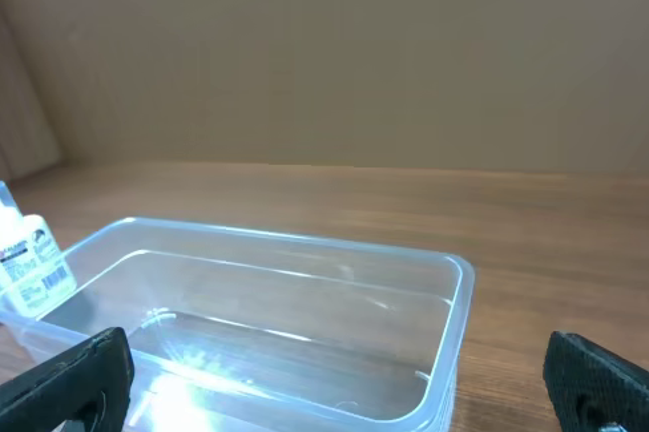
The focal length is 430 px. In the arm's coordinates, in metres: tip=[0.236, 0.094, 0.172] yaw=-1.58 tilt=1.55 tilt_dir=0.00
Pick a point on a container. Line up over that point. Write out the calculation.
Container: pixel (295, 328)
Spot straight below the gripper: below the picture
Gap right in the picture ≈ -0.072 m
Gap up in the picture ≈ 0.210 m
Picture right, in the arm's axes = (cos(yaw), sin(yaw)) = (cos(-1.58), sin(-1.58)) = (-0.009, -1.000)
Picture up, in the arm's axes = (-sin(yaw), cos(yaw)) = (1.000, -0.009)
Move = gap right * picture right + gap up * picture up = -0.072 * (-0.009, -1.000) + 0.210 * (1.000, -0.009) = (0.211, 0.070) m
Target = tip + move = (0.236, 0.094) + (0.211, 0.070) = (0.447, 0.164) m
Distance to move = sqrt(0.211^2 + 0.070^2) = 0.222 m
Already lined up (within 0.02 m)? 0.222 >= 0.02, so no
